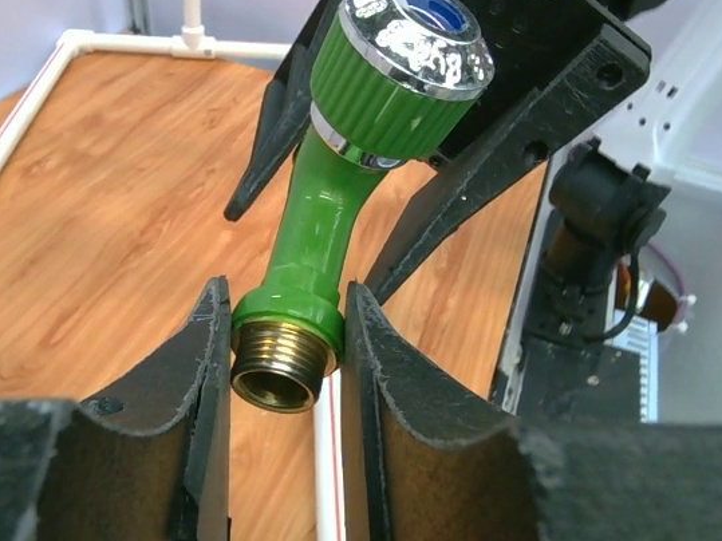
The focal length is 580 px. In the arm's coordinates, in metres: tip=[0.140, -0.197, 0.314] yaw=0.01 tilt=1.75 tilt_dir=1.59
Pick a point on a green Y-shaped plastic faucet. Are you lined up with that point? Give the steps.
Green Y-shaped plastic faucet: pixel (403, 64)
Where the gripper would land if lowered vertically: (292, 292)
Offset right in the image ≈ 0.021 m
Offset up in the image ≈ 0.011 m
Image right, in the arm's axes = (cos(yaw), sin(yaw)) = (cos(0.01), sin(0.01)) = (1.000, 0.010)
Image up, in the arm's axes = (-sin(yaw), cos(yaw)) = (-0.010, 1.000)
Move = offset right · image right + offset up · image up = 0.021 · (1.000, 0.010) + 0.011 · (-0.010, 1.000) = (0.021, 0.011) m
Goal = tip + move = (0.140, -0.197) + (0.021, 0.011) = (0.161, -0.186) m
Distance to move = √(0.021² + 0.011²) = 0.024 m
Lined up (within 0.02 m)? 0.024 ≥ 0.02, so no
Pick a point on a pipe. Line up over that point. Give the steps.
Pipe: pixel (324, 504)
Where the gripper would land if lowered vertically: (292, 292)
Offset right in the image ≈ 0.032 m
Offset up in the image ≈ 0.071 m, ignoring height (the point only appears below the landing spot because of the viewpoint)
Image right, in the arm's axes = (cos(yaw), sin(yaw)) = (cos(0.01), sin(0.01)) = (1.000, 0.010)
Image up, in the arm's axes = (-sin(yaw), cos(yaw)) = (-0.010, 1.000)
Move = offset right · image right + offset up · image up = 0.032 · (1.000, 0.010) + 0.071 · (-0.010, 1.000) = (0.031, 0.071) m
Goal = tip + move = (0.140, -0.197) + (0.031, 0.071) = (0.171, -0.126) m
Distance to move = √(0.031² + 0.071²) = 0.077 m
Lined up before moving (within 0.02 m)? 0.077 ≥ 0.02, so no
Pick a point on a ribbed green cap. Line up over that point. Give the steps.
Ribbed green cap: pixel (393, 119)
Where the gripper would land if lowered vertically: (292, 292)
Offset right in the image ≈ 0.020 m
Offset up in the image ≈ 0.009 m
Image right, in the arm's axes = (cos(yaw), sin(yaw)) = (cos(0.01), sin(0.01)) = (1.000, 0.010)
Image up, in the arm's axes = (-sin(yaw), cos(yaw)) = (-0.010, 1.000)
Move = offset right · image right + offset up · image up = 0.020 · (1.000, 0.010) + 0.009 · (-0.010, 1.000) = (0.020, 0.009) m
Goal = tip + move = (0.140, -0.197) + (0.020, 0.009) = (0.160, -0.188) m
Distance to move = √(0.020² + 0.009²) = 0.022 m
Lined up before moving (within 0.02 m)? 0.022 ≥ 0.02, so no
